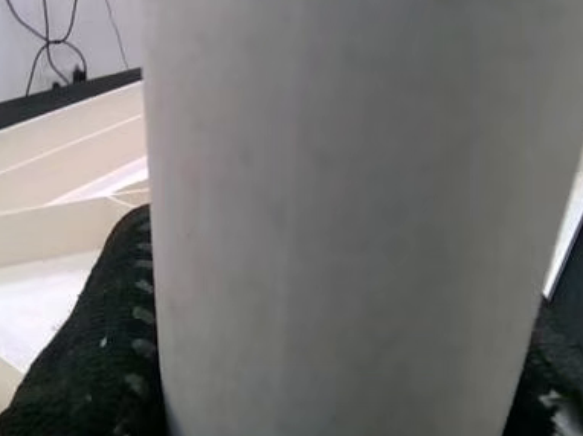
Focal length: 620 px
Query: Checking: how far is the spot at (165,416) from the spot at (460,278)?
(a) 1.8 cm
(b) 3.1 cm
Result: b
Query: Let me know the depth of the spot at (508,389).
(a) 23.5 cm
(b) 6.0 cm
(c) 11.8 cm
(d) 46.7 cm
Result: b
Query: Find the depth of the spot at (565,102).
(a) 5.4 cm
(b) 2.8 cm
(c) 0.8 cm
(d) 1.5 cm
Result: a
